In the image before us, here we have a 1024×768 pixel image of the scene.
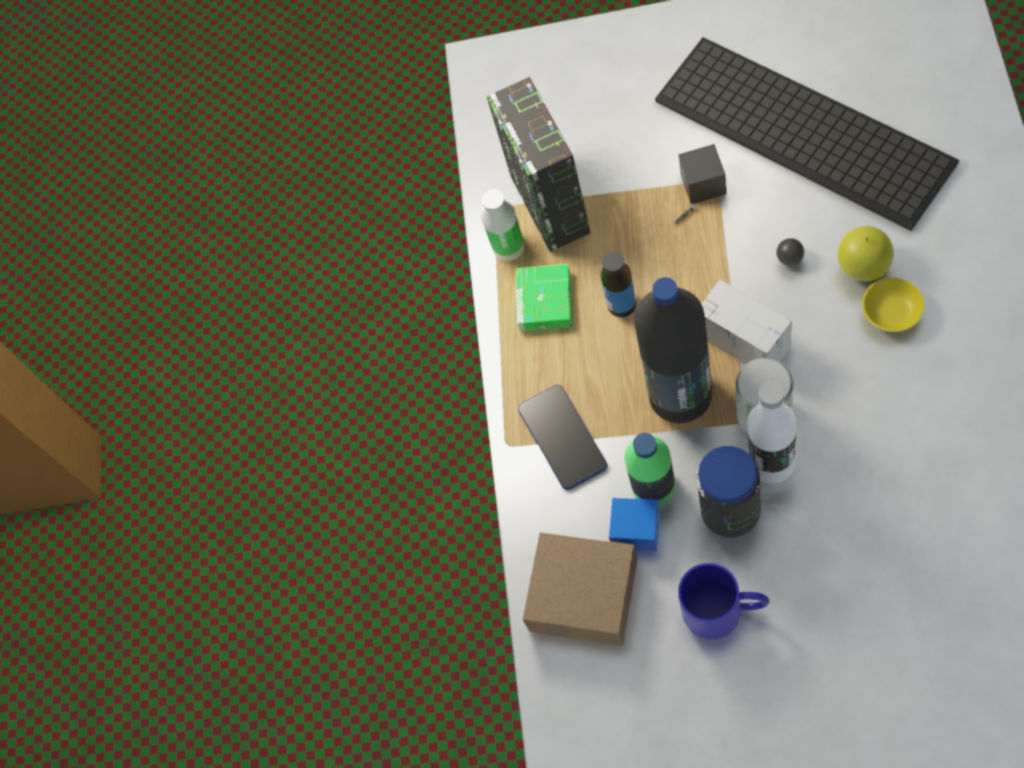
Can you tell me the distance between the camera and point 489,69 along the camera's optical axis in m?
2.347

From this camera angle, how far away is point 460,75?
2.351 metres

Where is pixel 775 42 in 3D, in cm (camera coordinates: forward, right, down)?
(228.2, 39.9, -51.8)

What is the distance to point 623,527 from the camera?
195.4cm

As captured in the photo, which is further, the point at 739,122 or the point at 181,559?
the point at 181,559

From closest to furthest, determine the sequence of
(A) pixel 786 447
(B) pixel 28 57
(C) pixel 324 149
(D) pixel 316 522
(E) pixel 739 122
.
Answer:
(A) pixel 786 447 → (E) pixel 739 122 → (D) pixel 316 522 → (C) pixel 324 149 → (B) pixel 28 57

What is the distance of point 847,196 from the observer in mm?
2143

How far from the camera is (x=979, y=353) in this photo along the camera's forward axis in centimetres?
202.4

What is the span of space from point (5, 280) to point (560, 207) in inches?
64.14

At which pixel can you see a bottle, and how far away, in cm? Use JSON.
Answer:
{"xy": [501, 226], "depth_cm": 211.4}

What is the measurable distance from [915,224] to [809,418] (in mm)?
328

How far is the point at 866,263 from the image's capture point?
2040mm

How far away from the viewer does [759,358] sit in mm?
1956

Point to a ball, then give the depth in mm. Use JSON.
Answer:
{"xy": [790, 252], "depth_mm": 2090}

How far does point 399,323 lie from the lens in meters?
3.048

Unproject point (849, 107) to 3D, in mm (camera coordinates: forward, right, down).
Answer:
(2198, 493, -404)

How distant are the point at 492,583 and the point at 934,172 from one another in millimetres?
1134

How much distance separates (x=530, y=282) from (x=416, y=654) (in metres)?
0.906

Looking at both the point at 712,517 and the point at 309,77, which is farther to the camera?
the point at 309,77
